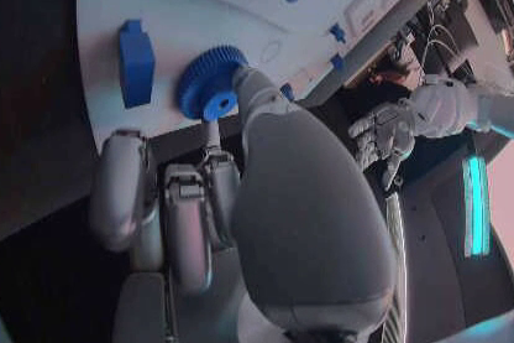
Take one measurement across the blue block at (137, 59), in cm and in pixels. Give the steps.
Physical span ≈ 3.1 cm
Endpoints: (137, 20), (137, 105)
Apparent span = 105 - 20 = 85 px
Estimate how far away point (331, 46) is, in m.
0.220
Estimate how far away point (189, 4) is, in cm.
6.6
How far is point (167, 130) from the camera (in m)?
0.147
